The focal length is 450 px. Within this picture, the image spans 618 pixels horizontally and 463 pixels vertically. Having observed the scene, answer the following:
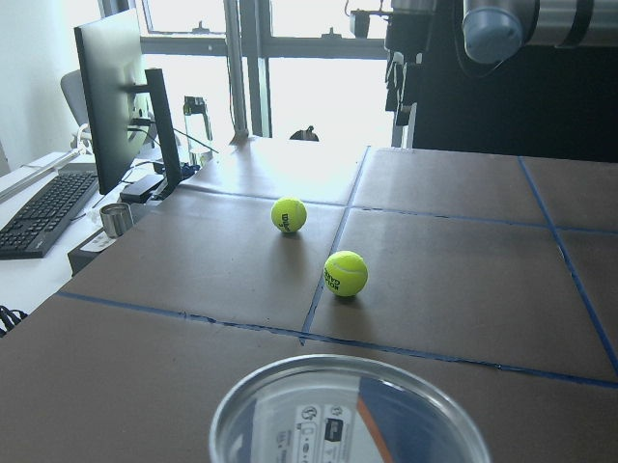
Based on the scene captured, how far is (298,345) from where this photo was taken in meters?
0.634

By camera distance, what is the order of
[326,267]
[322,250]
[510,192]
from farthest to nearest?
[510,192] → [322,250] → [326,267]

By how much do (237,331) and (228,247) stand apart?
206 millimetres

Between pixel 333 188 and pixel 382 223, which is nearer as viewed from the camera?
pixel 382 223

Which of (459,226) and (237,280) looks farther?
(459,226)

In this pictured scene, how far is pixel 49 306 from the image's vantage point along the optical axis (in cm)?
72.0

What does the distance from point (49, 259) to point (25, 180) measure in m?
0.420

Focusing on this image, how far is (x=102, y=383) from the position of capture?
56.2cm

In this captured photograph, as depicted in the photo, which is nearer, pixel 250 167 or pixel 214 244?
pixel 214 244

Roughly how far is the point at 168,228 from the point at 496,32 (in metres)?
0.661

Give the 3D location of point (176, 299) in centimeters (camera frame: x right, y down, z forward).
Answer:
(-20.8, 10.2, 70.3)

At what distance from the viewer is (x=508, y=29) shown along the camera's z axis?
642 millimetres

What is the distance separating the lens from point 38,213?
1.296 metres

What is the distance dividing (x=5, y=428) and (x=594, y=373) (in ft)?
2.276

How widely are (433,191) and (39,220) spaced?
107.0cm

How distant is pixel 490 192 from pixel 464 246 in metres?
0.256

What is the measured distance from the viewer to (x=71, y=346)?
2.083 feet

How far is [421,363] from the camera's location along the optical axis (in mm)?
614

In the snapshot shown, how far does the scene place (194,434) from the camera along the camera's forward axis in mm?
475

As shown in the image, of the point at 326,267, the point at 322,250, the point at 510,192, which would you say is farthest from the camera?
the point at 510,192

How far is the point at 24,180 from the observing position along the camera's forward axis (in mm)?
1414

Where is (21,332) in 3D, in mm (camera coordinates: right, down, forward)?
(-421, 144, 655)

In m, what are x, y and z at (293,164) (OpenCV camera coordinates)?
(-0.042, -0.179, 1.151)
